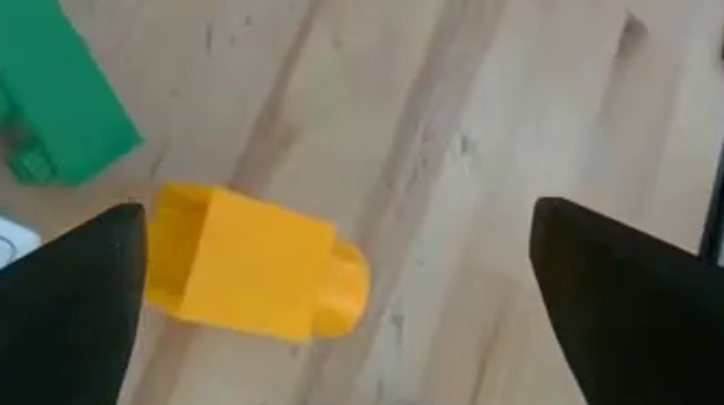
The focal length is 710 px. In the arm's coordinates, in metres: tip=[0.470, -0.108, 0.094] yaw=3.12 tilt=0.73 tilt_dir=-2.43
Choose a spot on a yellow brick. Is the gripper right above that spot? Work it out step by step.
Yellow brick: pixel (250, 265)
Where the gripper would land: (122, 206)
Error right in the picture: about 0.020 m
Error up in the picture: about -0.014 m
Picture right, in the arm's axes = (cos(yaw), sin(yaw)) = (cos(3.12), sin(3.12)) = (-1.000, 0.022)
Picture up, in the arm's axes = (-sin(yaw), cos(yaw)) = (-0.022, -1.000)
Move = error right * picture right + error up * picture up = 0.020 * (-1.000, 0.022) + (-0.014) * (-0.022, -1.000) = (-0.020, 0.014) m
Goal = tip + move = (0.470, -0.108) + (-0.020, 0.014) = (0.450, -0.094) m
Distance to move = sqrt((-0.020)^2 + 0.014^2) = 0.024 m
Lined up (within 0.02 m)? 0.024 >= 0.02, so no
